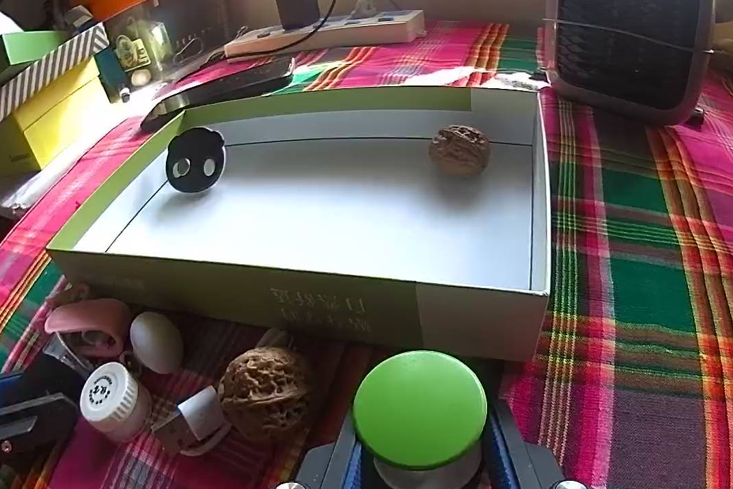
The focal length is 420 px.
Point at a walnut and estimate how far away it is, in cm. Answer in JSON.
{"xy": [459, 150], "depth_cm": 19.4}
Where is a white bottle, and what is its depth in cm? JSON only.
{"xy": [114, 399], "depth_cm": 12.0}
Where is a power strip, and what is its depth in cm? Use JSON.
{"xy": [326, 31], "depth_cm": 40.2}
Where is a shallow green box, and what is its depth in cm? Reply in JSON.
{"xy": [292, 301], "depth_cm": 13.7}
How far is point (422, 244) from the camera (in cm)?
18.0
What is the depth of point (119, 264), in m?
0.144
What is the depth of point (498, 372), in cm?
14.1
